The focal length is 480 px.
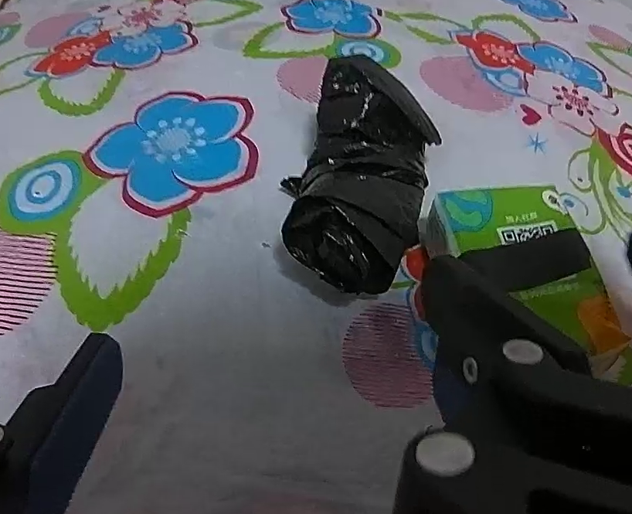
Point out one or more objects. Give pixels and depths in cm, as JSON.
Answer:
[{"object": "black bag roll", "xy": [359, 192], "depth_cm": 15.2}]

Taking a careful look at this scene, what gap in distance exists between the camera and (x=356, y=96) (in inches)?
6.94

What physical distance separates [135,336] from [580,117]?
0.267 metres

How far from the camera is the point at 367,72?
0.177m

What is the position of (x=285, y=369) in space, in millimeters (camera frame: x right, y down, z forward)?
(-9, 35, 146)

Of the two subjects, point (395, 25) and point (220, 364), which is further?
point (395, 25)

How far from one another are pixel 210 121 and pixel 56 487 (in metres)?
0.193

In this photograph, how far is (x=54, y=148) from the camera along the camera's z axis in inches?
8.27

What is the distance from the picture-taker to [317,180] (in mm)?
160

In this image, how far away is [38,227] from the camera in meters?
0.177

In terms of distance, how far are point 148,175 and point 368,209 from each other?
0.351ft

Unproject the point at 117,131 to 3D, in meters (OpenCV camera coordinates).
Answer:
(-0.100, -0.063, 0.220)

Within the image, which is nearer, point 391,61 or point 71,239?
point 71,239

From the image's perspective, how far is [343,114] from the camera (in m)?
0.178

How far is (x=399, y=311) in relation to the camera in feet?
0.529

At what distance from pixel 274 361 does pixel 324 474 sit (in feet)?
0.131

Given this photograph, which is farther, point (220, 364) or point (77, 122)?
point (77, 122)

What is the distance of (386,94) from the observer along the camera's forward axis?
0.573ft
